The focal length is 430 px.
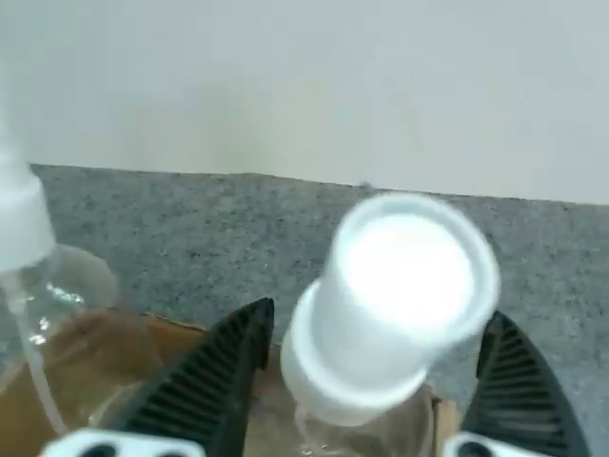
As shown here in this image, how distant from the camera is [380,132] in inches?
10.10

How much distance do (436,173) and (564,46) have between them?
9.3cm

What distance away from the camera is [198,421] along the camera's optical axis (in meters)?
0.080

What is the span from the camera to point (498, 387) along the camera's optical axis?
0.091 meters

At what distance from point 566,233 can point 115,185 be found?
0.281 meters

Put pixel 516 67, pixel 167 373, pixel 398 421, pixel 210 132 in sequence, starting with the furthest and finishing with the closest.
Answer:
1. pixel 210 132
2. pixel 516 67
3. pixel 398 421
4. pixel 167 373

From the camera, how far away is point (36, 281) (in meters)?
0.105

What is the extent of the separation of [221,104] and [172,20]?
0.050 metres

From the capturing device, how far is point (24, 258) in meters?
0.095

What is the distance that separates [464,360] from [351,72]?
15.8 cm

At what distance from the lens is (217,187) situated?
0.922 feet

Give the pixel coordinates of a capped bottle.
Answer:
[390, 296]

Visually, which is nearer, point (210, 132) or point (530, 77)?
point (530, 77)

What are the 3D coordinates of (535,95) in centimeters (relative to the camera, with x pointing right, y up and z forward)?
(11.8, 7.2, 23.1)

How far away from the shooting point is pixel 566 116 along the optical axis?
23.7 centimetres

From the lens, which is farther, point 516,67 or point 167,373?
point 516,67

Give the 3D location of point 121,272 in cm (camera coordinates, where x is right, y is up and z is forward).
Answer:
(-10.5, -2.4, 23.3)

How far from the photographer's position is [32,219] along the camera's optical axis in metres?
0.095
